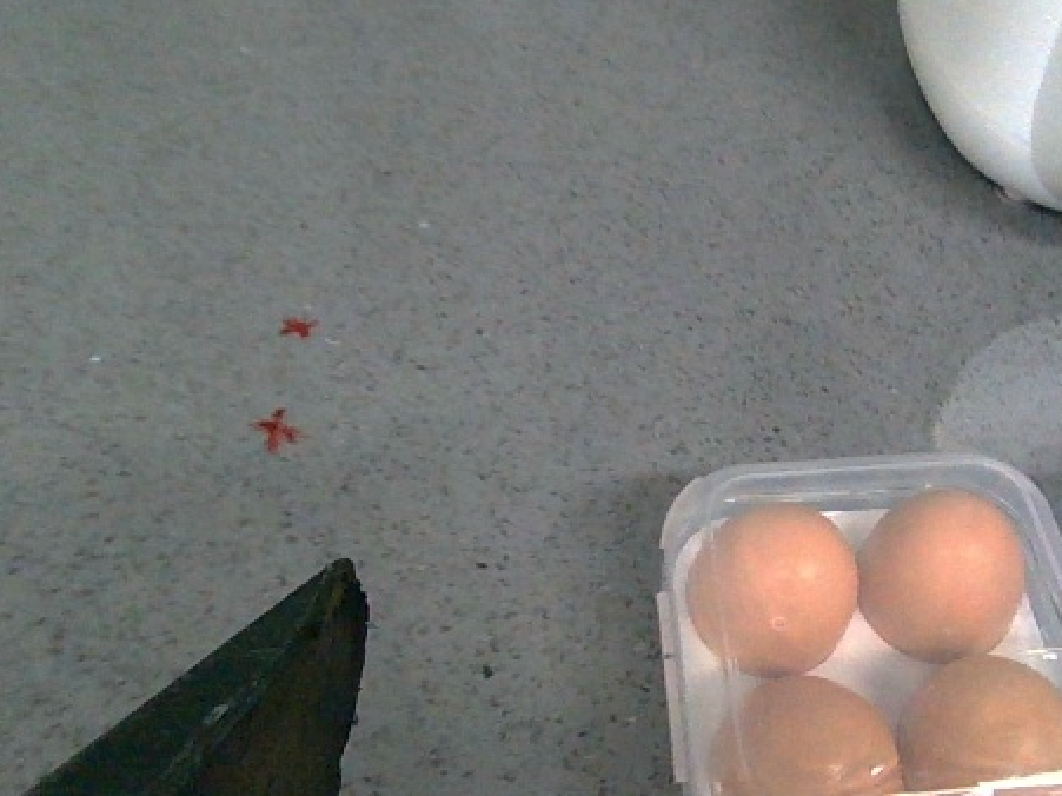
the egg at (771, 592) grasp width ... 0.040 m.
depth at the egg at (771, 592) ... 0.219 m.
